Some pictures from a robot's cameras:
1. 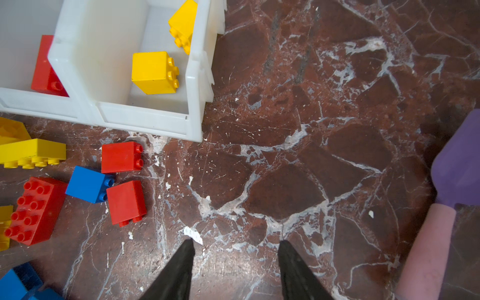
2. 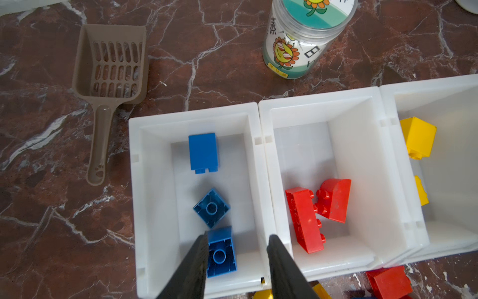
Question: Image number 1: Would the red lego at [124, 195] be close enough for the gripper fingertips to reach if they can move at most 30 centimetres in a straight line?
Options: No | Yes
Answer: Yes

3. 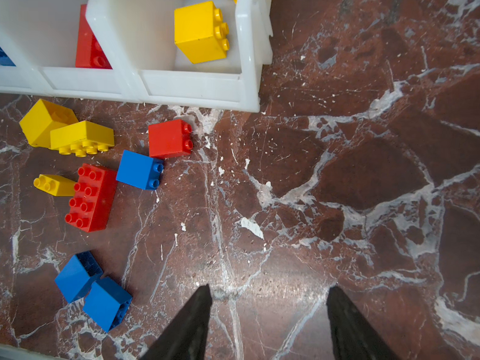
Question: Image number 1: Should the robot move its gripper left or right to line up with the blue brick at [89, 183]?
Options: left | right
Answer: left

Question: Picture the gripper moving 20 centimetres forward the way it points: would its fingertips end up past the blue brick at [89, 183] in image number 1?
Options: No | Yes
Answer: Yes

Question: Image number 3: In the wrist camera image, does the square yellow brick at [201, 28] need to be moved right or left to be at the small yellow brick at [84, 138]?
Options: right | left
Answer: left

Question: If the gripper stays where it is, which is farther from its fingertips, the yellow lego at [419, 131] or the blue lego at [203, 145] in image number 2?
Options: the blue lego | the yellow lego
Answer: the yellow lego

